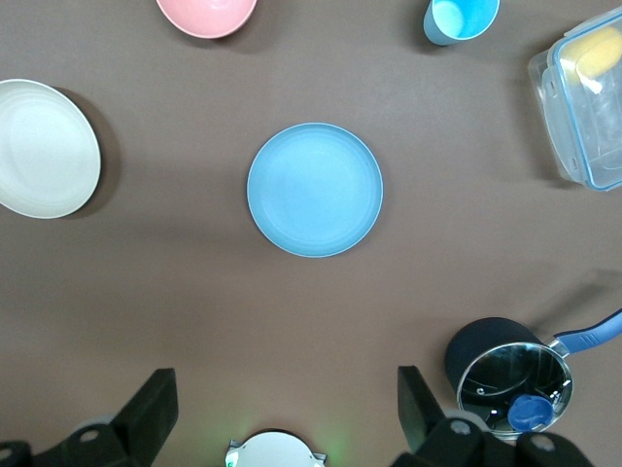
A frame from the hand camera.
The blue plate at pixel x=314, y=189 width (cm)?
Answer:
20.2 cm.
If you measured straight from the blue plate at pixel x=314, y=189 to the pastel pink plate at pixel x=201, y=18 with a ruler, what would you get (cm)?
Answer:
27.9 cm.
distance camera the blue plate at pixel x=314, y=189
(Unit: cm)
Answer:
57.2 cm.
